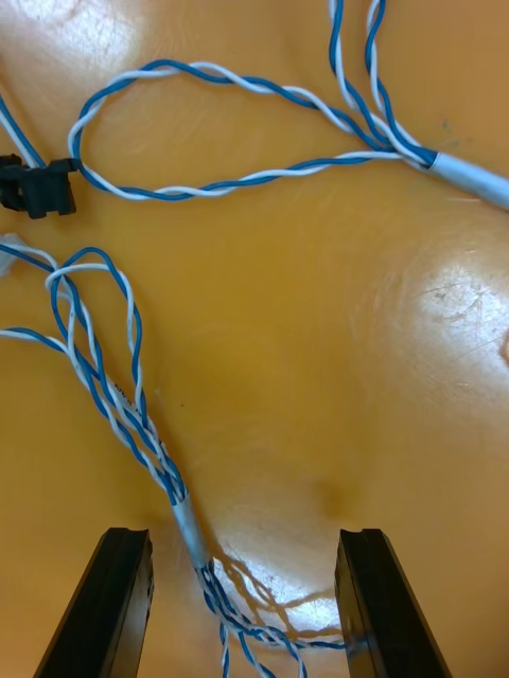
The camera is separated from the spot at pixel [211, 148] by 84 millimeters.
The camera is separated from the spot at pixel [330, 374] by 98 millimeters.
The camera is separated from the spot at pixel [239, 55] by 80 millimeters.
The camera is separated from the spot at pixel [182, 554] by 114 millimeters.
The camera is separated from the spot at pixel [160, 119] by 82 millimeters.
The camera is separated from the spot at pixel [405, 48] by 79 millimeters.
